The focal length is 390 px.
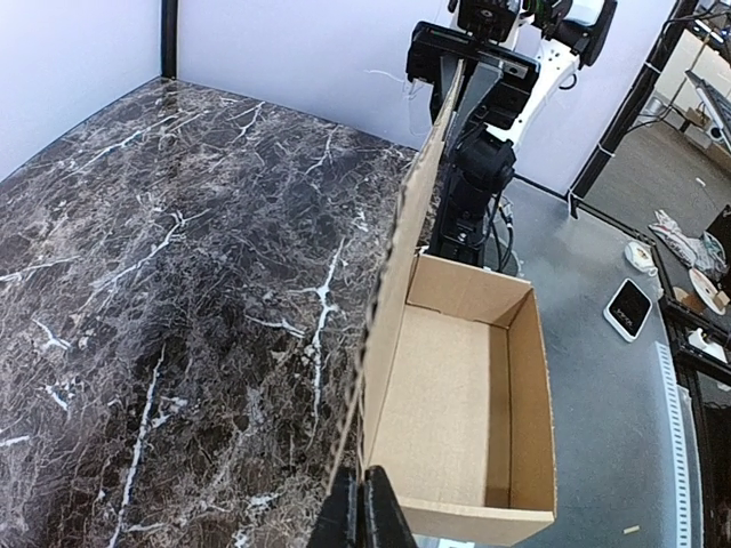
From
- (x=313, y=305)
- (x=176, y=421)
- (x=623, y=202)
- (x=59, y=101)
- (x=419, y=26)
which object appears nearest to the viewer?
(x=419, y=26)

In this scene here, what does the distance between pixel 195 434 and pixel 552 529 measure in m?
0.39

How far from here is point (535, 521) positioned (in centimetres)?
14.8

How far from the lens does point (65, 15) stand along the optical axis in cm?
46.3

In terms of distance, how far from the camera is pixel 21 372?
0.31 meters

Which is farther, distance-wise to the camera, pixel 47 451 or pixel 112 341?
pixel 112 341

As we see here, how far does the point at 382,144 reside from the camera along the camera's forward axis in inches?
29.06

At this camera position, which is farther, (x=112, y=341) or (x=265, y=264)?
(x=265, y=264)

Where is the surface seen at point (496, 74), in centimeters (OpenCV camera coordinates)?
(10.0, -14.2, 24.1)

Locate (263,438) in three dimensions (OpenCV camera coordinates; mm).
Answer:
(-88, 156, 345)

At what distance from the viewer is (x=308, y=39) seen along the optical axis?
719 millimetres

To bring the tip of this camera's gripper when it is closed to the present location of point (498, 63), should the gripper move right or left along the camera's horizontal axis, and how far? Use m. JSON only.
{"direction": "right", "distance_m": 0.100}

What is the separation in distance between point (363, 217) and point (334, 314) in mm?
186

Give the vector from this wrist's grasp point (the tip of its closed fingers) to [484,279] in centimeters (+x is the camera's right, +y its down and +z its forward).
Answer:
(9.4, -5.1, 19.0)

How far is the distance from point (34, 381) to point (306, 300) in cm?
33.3

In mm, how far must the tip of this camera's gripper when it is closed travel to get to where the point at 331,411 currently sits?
302

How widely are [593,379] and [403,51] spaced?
676 millimetres

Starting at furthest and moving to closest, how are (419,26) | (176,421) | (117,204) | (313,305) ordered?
1. (117,204)
2. (313,305)
3. (176,421)
4. (419,26)

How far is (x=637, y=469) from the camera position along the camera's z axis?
1.275 ft

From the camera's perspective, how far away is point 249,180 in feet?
1.91

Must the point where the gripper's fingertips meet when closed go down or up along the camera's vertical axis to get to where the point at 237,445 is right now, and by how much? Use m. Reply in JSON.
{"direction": "down", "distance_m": 0.107}

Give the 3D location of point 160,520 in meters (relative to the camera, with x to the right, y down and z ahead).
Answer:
(-0.173, 0.216, 0.270)

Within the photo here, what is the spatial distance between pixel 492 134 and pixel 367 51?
353 mm

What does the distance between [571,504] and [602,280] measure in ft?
1.41

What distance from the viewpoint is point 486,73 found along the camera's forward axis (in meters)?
0.24

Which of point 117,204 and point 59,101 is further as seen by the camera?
point 59,101

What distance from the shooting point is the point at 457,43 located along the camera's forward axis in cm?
24.6
